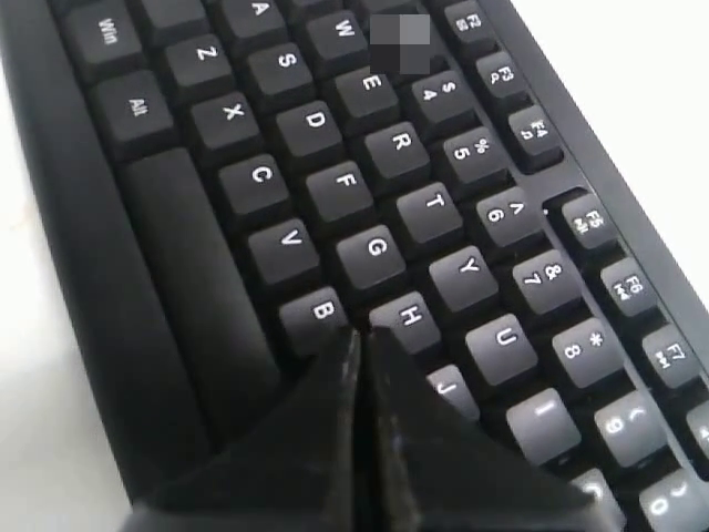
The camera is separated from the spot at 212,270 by 129 mm.
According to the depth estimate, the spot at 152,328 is 126 mm from the camera.
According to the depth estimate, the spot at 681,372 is 134 mm from the camera.
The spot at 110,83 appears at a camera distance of 141 mm.
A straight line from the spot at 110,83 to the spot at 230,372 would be 80 mm long.
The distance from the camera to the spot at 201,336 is 125 mm.
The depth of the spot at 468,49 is 158 mm.
